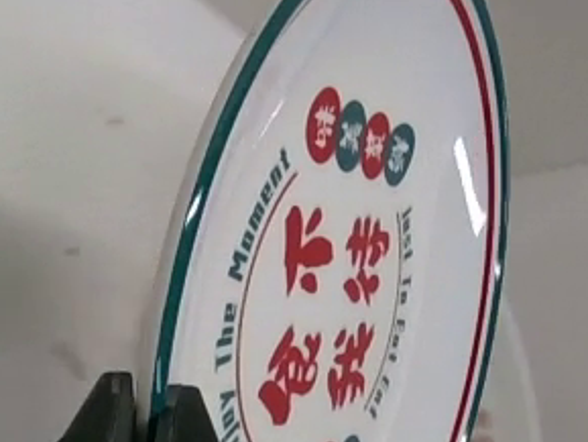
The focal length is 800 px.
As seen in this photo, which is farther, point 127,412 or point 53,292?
point 53,292

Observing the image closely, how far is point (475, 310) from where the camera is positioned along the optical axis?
286 millimetres

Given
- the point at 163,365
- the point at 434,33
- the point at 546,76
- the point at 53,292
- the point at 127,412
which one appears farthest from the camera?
the point at 546,76

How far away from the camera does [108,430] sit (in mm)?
107

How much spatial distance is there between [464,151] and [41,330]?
0.264m

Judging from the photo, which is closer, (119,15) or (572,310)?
(119,15)

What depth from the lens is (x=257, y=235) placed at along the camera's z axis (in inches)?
6.96

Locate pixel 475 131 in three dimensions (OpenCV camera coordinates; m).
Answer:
(0.055, -0.027, 0.262)

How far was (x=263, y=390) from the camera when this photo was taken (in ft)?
0.624

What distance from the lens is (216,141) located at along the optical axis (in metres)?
0.148

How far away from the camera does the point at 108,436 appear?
0.104m

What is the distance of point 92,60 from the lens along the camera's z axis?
0.506 m

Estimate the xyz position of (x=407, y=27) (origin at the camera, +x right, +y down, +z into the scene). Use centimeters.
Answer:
(2.8, -4.8, 21.3)

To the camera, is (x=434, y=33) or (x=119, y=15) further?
(x=119, y=15)

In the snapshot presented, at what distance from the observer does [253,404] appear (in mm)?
186

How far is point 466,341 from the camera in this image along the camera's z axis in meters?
0.285

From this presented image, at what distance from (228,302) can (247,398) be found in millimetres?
28

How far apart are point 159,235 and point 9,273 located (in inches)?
5.44

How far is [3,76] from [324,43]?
0.998ft

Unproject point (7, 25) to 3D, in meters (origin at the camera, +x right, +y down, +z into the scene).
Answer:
(-0.162, -0.110, 0.445)

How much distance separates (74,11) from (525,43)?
0.404m

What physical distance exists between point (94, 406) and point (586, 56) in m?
0.710

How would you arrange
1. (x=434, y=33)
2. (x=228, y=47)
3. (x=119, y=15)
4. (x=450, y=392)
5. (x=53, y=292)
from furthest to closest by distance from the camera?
(x=228, y=47), (x=119, y=15), (x=53, y=292), (x=450, y=392), (x=434, y=33)
